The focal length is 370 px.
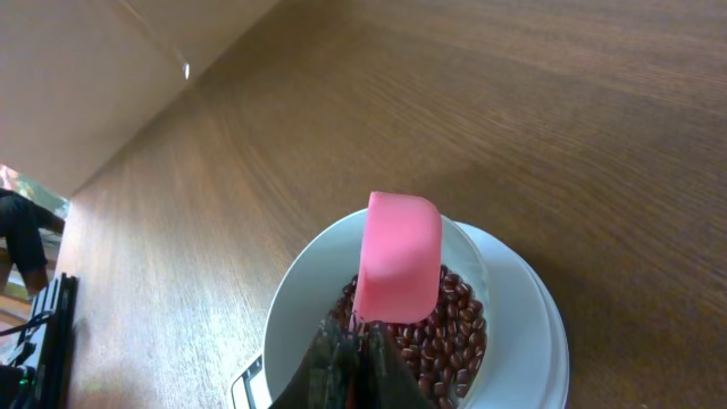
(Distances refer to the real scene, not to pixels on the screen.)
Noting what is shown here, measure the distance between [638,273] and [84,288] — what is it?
25.84 inches

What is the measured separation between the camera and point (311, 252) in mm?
215

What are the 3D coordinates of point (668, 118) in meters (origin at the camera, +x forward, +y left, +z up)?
(0.240, -0.203, 0.056)

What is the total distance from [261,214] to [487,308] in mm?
291

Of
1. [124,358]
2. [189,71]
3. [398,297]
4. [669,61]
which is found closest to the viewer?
[398,297]

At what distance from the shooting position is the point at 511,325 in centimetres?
17.9

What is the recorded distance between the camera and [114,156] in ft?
2.723

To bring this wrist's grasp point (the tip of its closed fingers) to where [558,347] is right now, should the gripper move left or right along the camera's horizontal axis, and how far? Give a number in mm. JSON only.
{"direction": "right", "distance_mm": 97}

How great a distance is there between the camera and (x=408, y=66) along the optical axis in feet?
1.407

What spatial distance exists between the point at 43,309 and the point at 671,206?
71.0 cm

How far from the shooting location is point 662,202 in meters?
0.214

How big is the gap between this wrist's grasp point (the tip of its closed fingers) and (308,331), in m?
0.125

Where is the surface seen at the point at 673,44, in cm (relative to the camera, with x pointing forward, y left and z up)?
(26.9, -23.0, 11.7)

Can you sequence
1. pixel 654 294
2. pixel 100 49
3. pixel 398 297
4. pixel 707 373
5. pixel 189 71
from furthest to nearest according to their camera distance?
pixel 189 71, pixel 100 49, pixel 654 294, pixel 707 373, pixel 398 297

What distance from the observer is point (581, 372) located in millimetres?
189

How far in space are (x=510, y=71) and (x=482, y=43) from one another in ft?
0.211

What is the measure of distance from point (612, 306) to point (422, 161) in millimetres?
182

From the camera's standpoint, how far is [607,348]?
0.189m

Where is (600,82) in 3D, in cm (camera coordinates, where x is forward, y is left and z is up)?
(28.3, -18.6, 9.4)

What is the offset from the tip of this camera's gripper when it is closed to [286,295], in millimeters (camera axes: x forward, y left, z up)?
(114, 41, -17)

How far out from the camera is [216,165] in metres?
0.538

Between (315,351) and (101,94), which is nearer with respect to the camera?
(315,351)

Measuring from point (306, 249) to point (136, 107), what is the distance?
787 mm

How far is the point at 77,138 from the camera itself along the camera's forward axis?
78.3 centimetres

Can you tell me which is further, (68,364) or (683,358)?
(68,364)

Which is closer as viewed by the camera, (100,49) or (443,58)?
(443,58)

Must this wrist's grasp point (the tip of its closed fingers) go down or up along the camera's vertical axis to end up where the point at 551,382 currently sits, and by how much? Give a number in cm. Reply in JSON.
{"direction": "down", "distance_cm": 4.8}
